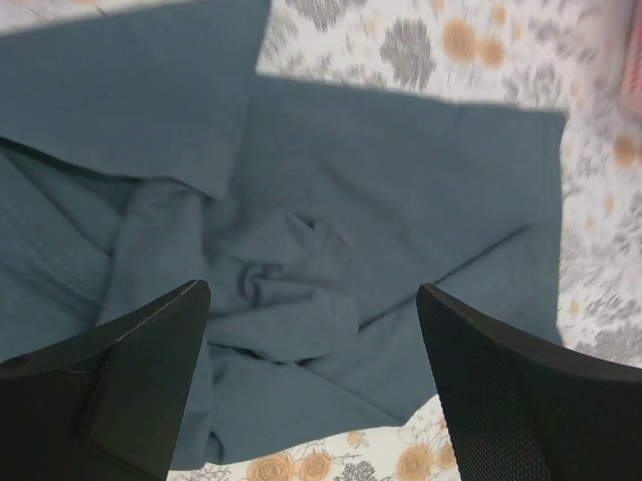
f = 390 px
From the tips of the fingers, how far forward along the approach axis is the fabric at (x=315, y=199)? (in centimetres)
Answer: ~15.5 cm.
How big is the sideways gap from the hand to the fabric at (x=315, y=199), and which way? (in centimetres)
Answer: 0.2 cm to the right.
